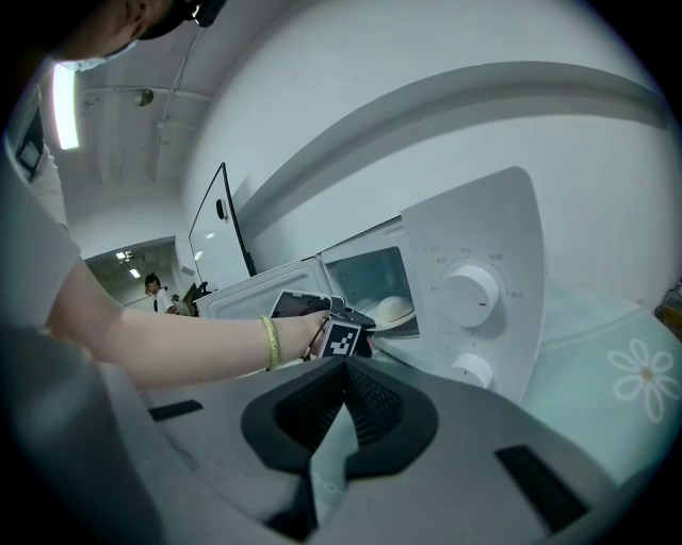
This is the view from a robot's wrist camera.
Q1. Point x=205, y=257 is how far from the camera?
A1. ~1145 mm.

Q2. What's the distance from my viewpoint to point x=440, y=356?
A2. ~142 mm.

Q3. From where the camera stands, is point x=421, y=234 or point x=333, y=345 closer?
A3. Point x=421, y=234.

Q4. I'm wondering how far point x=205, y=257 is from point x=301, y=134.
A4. ~1252 mm.

